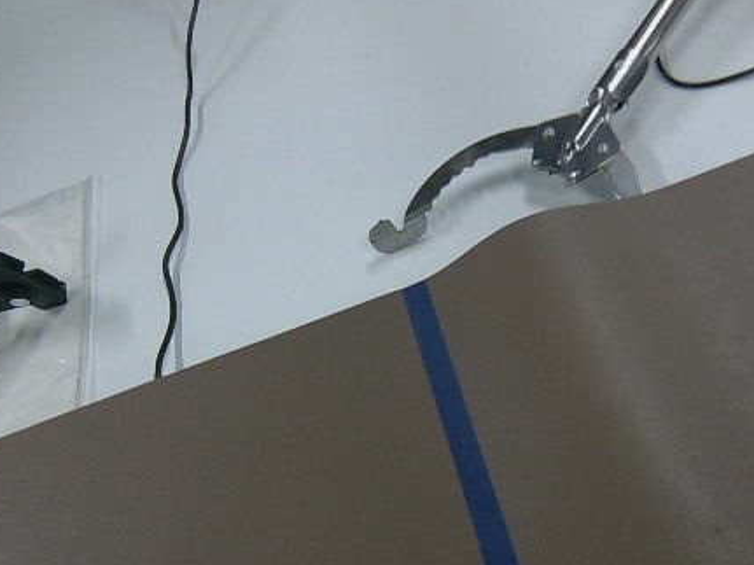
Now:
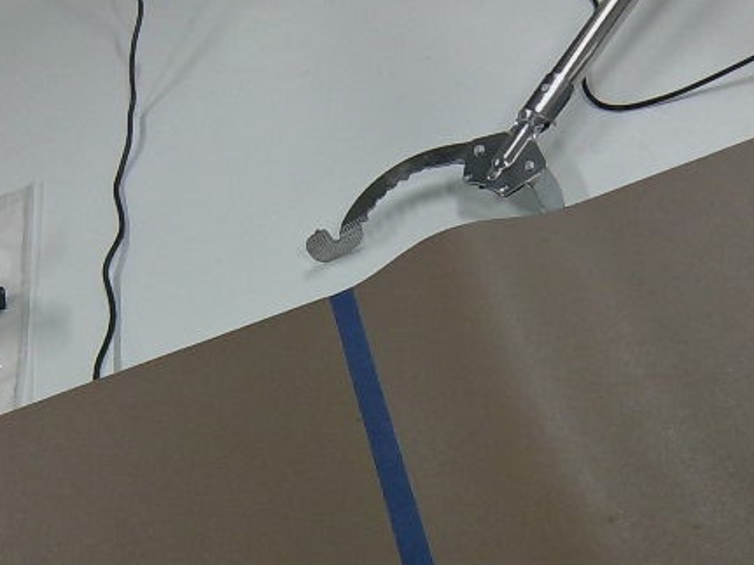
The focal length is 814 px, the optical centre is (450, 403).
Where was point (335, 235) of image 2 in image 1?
[398, 225]
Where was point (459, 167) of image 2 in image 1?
[527, 151]
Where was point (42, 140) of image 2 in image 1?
[101, 133]
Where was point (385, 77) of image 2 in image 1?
[447, 60]
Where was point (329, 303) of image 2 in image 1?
[402, 297]
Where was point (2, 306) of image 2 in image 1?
[63, 301]
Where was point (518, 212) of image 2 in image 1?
[590, 199]
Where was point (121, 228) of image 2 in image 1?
[180, 220]
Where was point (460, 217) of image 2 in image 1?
[529, 205]
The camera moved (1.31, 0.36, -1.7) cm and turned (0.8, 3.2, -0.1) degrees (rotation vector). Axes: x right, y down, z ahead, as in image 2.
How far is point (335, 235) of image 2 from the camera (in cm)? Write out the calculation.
Same point in image 1: (398, 225)
Lens distortion: small
Corrected for the turn = (398, 225) rotated by (-0.8, -3.2, 0.1) degrees = (353, 236)
Parallax in x = 353 - 335 = 18 px
Pixels from centre = 353 - 450 = -97 px
Depth = (focal length * move right - pixels from centre * move ahead) / parallax = (814 * 1.31 - (-97) * (-1.7)) / 18 = (1066.34 - 164.9) / 18 = 901.44 / 18 = 50.1 cm
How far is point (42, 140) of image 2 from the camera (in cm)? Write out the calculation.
Same point in image 1: (101, 133)
Lens distortion: small
Corrected for the turn = (101, 133) rotated by (-0.8, -3.2, 0.1) degrees = (48, 138)
Parallax in x = 48 - 42 = 6 px, too small to triangulate
Depth ≈ 62.0 cm
